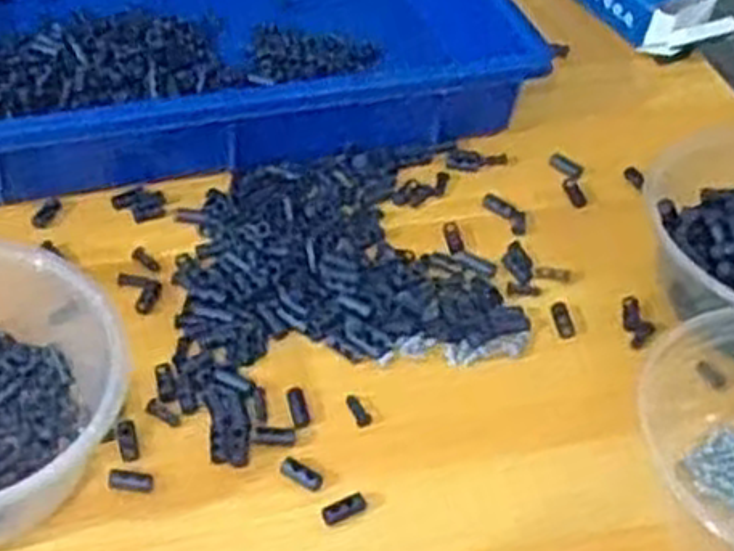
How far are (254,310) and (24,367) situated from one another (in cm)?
11.2

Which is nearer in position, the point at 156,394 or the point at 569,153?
the point at 156,394

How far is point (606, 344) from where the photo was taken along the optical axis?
58.0 centimetres

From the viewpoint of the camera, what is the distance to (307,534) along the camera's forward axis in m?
0.48

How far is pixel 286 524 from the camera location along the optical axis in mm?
484

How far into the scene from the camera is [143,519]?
480 mm

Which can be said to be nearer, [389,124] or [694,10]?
[389,124]

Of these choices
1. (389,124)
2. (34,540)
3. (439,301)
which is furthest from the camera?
(389,124)

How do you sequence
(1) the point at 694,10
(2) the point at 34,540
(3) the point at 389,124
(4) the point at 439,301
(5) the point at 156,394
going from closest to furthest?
(2) the point at 34,540
(5) the point at 156,394
(4) the point at 439,301
(3) the point at 389,124
(1) the point at 694,10

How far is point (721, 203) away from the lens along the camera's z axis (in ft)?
2.00

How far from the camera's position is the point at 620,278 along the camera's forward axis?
61.3cm

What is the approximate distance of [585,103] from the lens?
2.431 feet

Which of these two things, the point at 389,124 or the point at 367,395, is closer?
the point at 367,395

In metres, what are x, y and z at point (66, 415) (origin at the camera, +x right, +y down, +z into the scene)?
(-0.130, 0.061, 0.504)

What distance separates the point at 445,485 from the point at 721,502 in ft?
0.38

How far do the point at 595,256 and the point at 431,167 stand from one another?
10.3 cm

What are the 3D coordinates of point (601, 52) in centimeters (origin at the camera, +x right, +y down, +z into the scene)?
(15.1, -14.5, 77.8)

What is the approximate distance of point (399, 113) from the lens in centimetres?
66.5

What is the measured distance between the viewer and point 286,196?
63.0cm

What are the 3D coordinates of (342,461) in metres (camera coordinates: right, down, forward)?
(-0.011, 0.080, 0.513)

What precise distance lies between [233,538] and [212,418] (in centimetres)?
6.1

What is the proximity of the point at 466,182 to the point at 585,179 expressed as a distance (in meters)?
0.07

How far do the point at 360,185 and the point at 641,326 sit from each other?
0.17m
